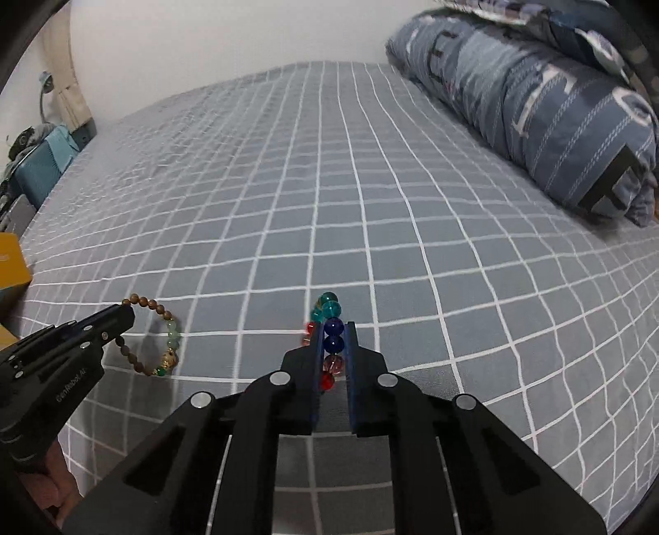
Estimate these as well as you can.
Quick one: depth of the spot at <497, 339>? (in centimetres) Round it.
15 cm.
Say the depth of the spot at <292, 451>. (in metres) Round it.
0.12 m.
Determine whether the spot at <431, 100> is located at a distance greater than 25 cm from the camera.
Yes.
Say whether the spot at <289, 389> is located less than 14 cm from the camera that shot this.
Yes.
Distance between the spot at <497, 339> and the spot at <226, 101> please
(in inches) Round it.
34 in.
